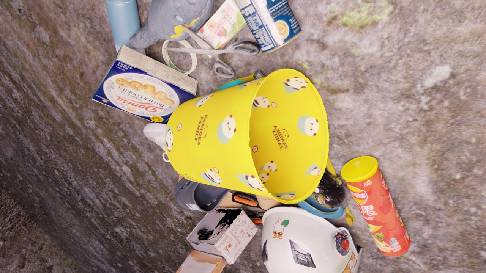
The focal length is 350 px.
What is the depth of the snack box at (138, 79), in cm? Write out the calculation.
Edges: (114, 60), (194, 97)
Real size across the line of sight: about 20.3 cm
Size in pixels = sqrt((194 - 114)^2 + (97 - 60)^2) = 88 px
Distance = focal length * real size / size in pixels = 350 * 20.3 / 88 = 80.7 cm
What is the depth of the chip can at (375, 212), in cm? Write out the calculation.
Edges: (354, 158), (402, 254)
Real size across the line of sight: about 21.7 cm
Size in pixels = sqrt((402 - 354)^2 + (254 - 158)^2) = 107 px
Distance = focal length * real size / size in pixels = 350 * 21.7 / 107 = 71.0 cm
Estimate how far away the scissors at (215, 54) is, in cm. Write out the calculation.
Edges: (162, 53), (259, 48)
Real size across the line of sight: about 18.2 cm
Size in pixels = sqrt((259 - 162)^2 + (53 - 48)^2) = 97 px
Distance = focal length * real size / size in pixels = 350 * 18.2 / 97 = 65.7 cm
